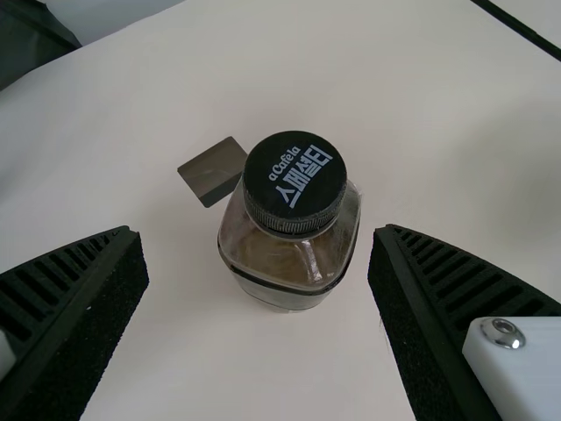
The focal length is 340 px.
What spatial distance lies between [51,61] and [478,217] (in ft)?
1.542

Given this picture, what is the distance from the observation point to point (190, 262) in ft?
0.929

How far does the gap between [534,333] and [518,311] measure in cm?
1.3

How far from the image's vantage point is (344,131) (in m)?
0.339

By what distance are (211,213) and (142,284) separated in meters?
0.185

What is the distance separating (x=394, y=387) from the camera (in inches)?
9.78

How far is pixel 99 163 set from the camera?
32.0cm

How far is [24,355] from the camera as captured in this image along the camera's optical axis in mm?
66

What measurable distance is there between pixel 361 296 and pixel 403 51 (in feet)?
0.923

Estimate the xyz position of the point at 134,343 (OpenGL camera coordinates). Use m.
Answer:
(-0.111, -0.105, -0.257)

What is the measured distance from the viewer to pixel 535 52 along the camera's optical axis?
0.388m

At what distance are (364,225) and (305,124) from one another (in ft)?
0.387

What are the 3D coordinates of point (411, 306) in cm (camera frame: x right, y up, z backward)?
(3.2, -2.5, -8.3)

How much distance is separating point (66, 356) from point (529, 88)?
45.9cm

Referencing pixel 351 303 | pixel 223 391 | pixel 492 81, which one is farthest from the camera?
pixel 492 81

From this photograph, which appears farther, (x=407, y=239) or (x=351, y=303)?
(x=351, y=303)

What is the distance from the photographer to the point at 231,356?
0.255m

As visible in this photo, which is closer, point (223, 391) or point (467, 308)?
point (467, 308)

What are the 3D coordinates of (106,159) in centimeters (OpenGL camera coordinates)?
(-16.5, 4.3, -32.2)

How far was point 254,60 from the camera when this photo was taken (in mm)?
374

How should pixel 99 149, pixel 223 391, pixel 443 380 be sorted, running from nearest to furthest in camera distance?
pixel 443 380 < pixel 223 391 < pixel 99 149

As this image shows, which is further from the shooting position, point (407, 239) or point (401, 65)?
point (401, 65)

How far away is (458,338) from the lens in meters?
0.071
